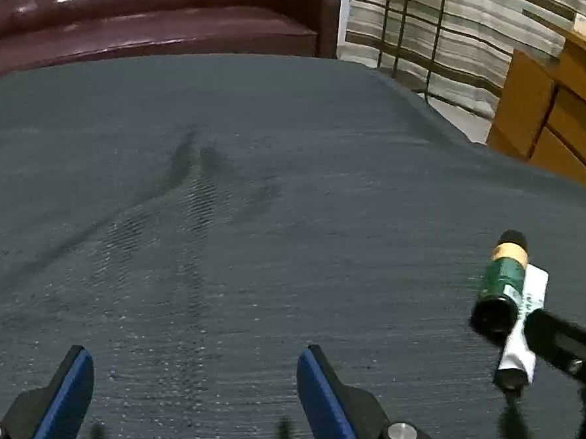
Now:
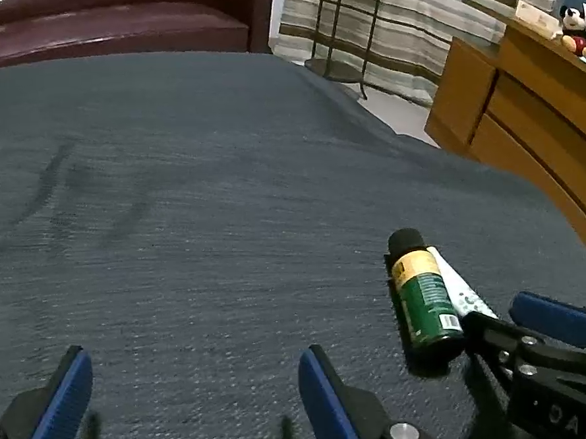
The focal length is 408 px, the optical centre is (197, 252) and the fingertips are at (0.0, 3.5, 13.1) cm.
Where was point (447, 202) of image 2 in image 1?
[512, 204]
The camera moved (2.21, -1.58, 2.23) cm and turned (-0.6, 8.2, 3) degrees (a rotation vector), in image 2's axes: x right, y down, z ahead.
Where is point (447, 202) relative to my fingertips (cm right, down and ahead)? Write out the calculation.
In image 1: (512, 204)
Lens distortion: too large to triangulate
Estimated depth: about 23.4 cm
Right of the camera: about 16.7 cm
Down from the camera: about -3.3 cm
From the fingertips = (right, down, depth) - fingertips = (16.7, -3.3, 23.4) - (0.0, 3.5, 13.1) = (16.7, -6.8, 10.3) cm
Between the fingers? no
